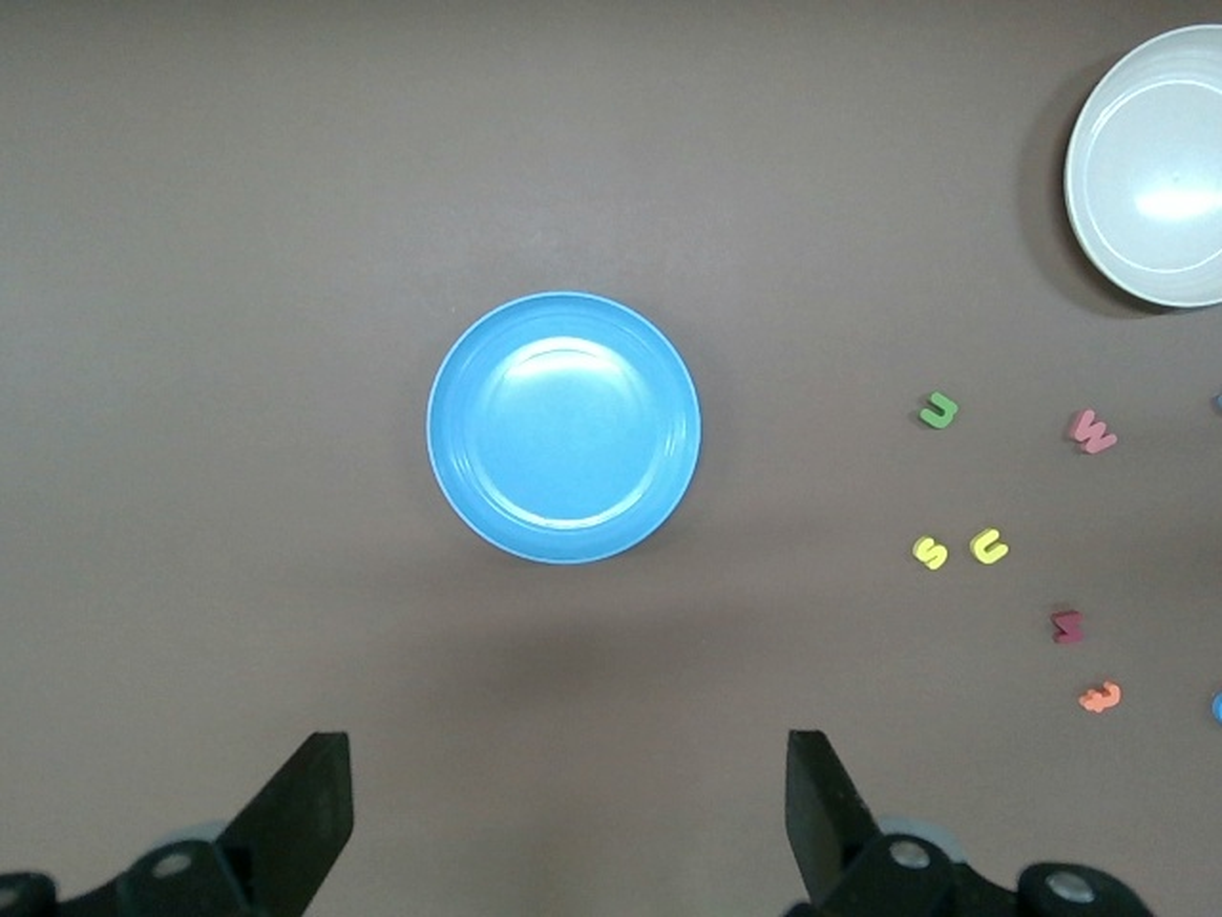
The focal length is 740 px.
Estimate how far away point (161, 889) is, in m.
0.098
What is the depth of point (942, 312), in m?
0.563
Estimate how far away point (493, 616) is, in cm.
57.2
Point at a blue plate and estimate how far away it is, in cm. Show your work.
Pixel: (562, 402)
Endpoints: (428, 427), (699, 427)
Size in pixels = 699 − 428 = 271 px
Real size ≈ 19.7 cm
Depth = focal length × real size ÷ size in pixels = 740 × 19.7 ÷ 271 = 53.8 cm
